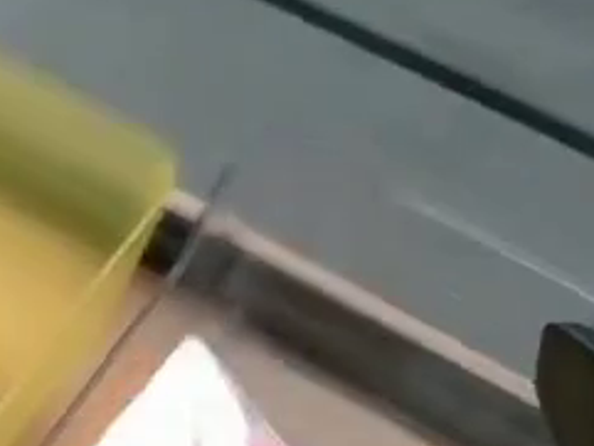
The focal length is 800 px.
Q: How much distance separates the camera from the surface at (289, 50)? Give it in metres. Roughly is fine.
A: roughly 1.80 metres
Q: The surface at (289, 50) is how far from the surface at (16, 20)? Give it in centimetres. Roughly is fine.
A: roughly 60 centimetres
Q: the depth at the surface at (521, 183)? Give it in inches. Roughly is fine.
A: roughly 68 inches
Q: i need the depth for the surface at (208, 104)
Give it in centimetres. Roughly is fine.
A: roughly 162 centimetres
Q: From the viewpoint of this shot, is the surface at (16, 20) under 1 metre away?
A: no
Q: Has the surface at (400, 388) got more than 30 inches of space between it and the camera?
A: no
